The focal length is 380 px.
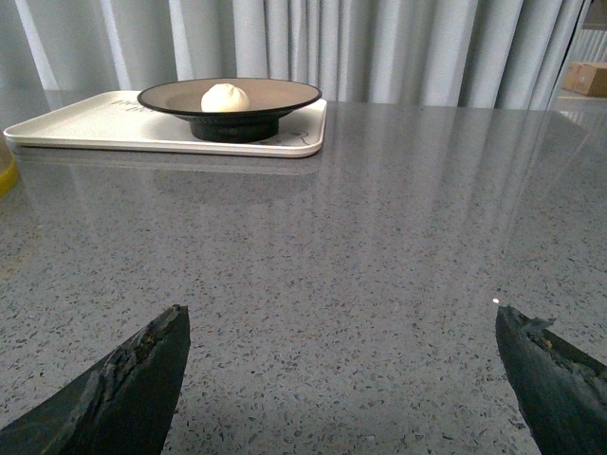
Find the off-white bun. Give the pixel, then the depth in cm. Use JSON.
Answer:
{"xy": [225, 98], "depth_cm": 43.4}

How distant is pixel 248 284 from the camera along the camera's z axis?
228 millimetres

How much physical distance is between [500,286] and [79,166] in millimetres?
410

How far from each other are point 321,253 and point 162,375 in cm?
18.2

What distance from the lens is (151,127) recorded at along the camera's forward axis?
51.2 cm

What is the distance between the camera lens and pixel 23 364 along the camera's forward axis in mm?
176

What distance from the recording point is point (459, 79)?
665 millimetres

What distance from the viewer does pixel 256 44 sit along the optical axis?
0.644 m

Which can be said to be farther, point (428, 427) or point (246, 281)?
point (246, 281)

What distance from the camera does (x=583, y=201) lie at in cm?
34.0

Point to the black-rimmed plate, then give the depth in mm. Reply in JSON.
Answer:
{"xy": [285, 95], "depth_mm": 522}

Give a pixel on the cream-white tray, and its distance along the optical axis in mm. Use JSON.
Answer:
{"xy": [86, 124], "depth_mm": 522}

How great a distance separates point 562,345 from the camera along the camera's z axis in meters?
0.082

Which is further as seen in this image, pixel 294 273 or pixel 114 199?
pixel 114 199

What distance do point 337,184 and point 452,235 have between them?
12.4cm

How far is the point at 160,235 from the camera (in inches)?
10.92

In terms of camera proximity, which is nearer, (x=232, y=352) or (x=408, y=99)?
(x=232, y=352)

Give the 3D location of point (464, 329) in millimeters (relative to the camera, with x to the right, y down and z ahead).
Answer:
(85, 52, 199)

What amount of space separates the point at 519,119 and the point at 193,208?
0.547 meters

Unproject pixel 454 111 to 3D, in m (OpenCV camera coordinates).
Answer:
(0.263, -0.211, 0.655)
